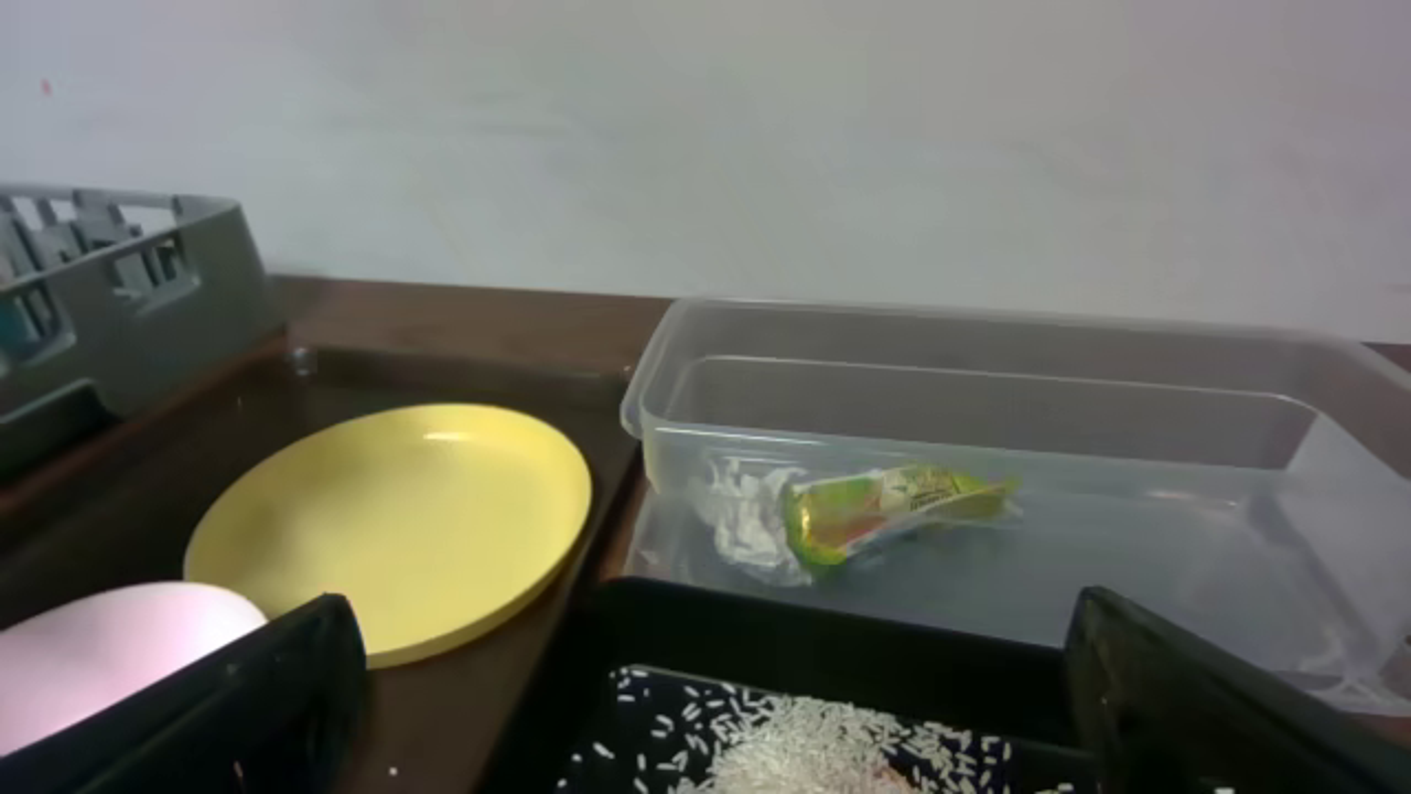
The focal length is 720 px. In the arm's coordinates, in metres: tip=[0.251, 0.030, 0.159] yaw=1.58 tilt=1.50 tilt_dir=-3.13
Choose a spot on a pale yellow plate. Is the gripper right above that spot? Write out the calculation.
Pale yellow plate: pixel (413, 514)
Where the gripper would land: below the image
Gap right in the image ≈ -0.152 m
Gap up in the image ≈ 0.225 m
Image right, in the arm's axes = (cos(yaw), sin(yaw)) = (cos(1.58), sin(1.58)) = (-0.009, 1.000)
Image up, in the arm's axes = (-sin(yaw), cos(yaw)) = (-1.000, -0.009)
Move = gap right × image right + gap up × image up = -0.152 × (-0.009, 1.000) + 0.225 × (-1.000, -0.009) = (-0.224, -0.154) m
Target = tip + move = (0.251, 0.030) + (-0.224, -0.154) = (0.027, -0.124) m
Distance to move = √((-0.224)² + (-0.154)²) = 0.272 m
Lined up (within 0.02 m)? 0.272 ≥ 0.02, so no
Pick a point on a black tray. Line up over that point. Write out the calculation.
Black tray: pixel (702, 638)
Where the gripper would land: below the image
Gap right in the image ≈ -0.003 m
Gap up in the image ≈ 0.132 m
Image right, in the arm's axes = (cos(yaw), sin(yaw)) = (cos(1.58), sin(1.58)) = (-0.009, 1.000)
Image up, in the arm's axes = (-sin(yaw), cos(yaw)) = (-1.000, -0.009)
Move = gap right × image right + gap up × image up = -0.003 × (-0.009, 1.000) + 0.132 × (-1.000, -0.009) = (-0.132, -0.004) m
Target = tip + move = (0.251, 0.030) + (-0.132, -0.004) = (0.119, 0.026) m
Distance to move = √((-0.132)² + (-0.004)²) = 0.132 m
Already lined up (within 0.02 m)? 0.132 ≥ 0.02, so no
